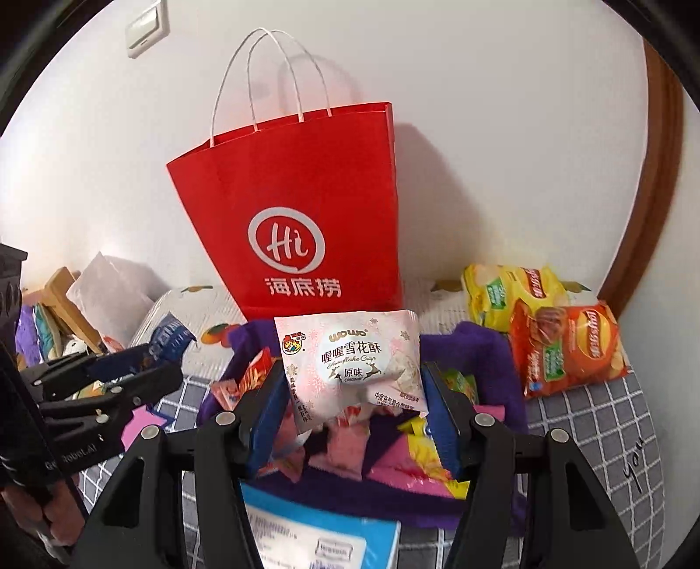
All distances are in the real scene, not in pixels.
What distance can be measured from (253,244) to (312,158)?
119mm

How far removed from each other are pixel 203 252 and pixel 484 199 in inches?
18.93

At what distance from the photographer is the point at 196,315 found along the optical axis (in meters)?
0.433

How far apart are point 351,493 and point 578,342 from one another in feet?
1.003

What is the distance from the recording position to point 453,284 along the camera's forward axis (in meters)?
0.418

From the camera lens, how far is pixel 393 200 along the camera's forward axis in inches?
8.97

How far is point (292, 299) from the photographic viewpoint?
33.1cm

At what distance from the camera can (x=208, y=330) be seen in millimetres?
405

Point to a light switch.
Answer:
(146, 29)

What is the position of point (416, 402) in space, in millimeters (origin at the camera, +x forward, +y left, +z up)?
(98, -24, -41)

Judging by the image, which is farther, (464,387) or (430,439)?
(464,387)

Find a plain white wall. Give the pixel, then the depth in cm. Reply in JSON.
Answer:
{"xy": [502, 131], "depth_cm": 25.9}

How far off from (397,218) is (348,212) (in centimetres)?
4.5

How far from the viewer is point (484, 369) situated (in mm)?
274

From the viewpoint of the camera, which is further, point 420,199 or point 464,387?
point 420,199

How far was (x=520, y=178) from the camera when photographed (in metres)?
0.300

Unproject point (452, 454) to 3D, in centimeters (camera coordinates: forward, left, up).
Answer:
(7.0, -3.0, -4.8)

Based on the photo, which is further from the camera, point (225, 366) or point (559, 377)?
point (225, 366)

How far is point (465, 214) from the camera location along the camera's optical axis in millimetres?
353
